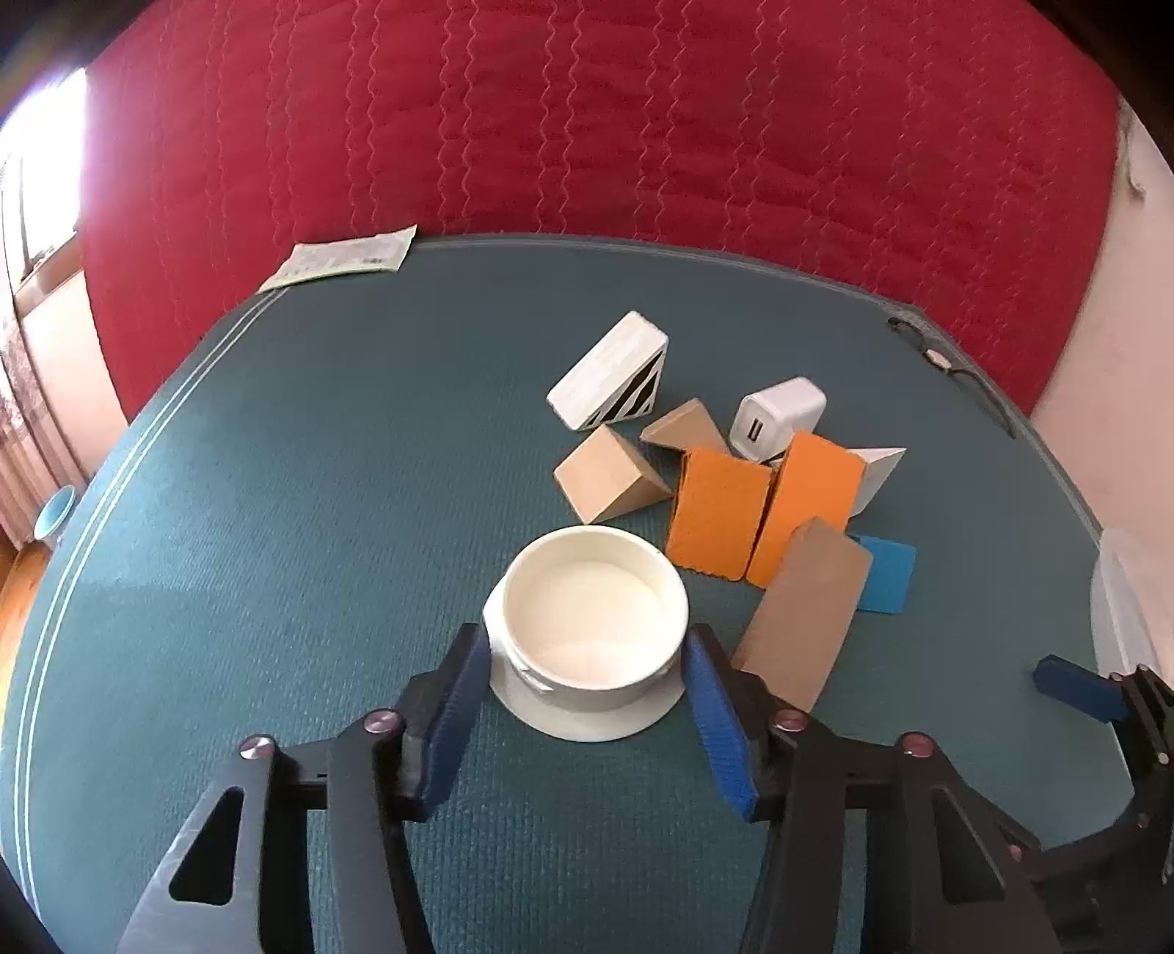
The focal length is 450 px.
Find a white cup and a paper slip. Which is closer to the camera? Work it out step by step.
White cup: at (588, 610), depth ~ 12.7 cm
Paper slip: at (376, 253), depth ~ 33.4 cm
Compare the depths: 12.7 < 33.4
Closer to the camera: white cup
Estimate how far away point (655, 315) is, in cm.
28.5
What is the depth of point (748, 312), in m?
0.313
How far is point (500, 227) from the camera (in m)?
0.387
